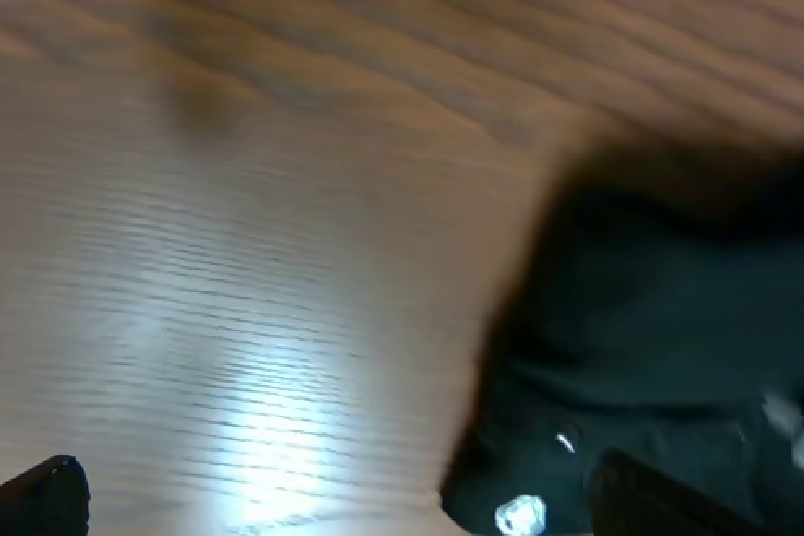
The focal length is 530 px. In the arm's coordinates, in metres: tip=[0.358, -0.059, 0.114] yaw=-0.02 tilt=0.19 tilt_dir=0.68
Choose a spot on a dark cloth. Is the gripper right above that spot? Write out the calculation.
Dark cloth: pixel (674, 319)
Spot straight below the gripper: (281, 276)
Gap right in the image ≈ 0.131 m
Gap up in the image ≈ -0.002 m
Image right, in the arm's axes = (cos(yaw), sin(yaw)) = (cos(-0.02), sin(-0.02)) = (1.000, -0.020)
Image up, in the arm's axes = (-sin(yaw), cos(yaw)) = (0.020, 1.000)
Move = gap right × image right + gap up × image up = 0.131 × (1.000, -0.020) + (-0.002) × (0.020, 1.000) = (0.131, -0.005) m
New position = tip + move = (0.358, -0.059) + (0.131, -0.005) = (0.489, -0.064) m
Distance to move = √(0.131² + (-0.005)²) = 0.131 m
Lined up (within 0.02 m)? 0.131 ≥ 0.02, so no
